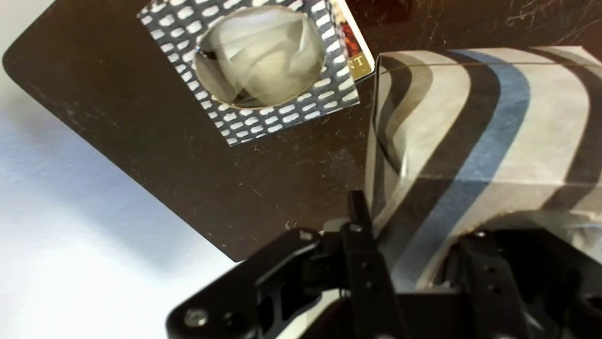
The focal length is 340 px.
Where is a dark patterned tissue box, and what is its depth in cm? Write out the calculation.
Pixel: (178, 20)
Edges: (181, 77), (336, 24)
Size in the image = √((336 − 181)² + (77 − 24)²) = 164 px
Physical size ≈ 11.3 cm
Distance from the camera = focal length × physical size / size in the image = 340 × 11.3 / 164 = 23.4 cm
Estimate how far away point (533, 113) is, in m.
0.119
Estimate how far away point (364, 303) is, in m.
0.082
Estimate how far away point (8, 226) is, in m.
0.596
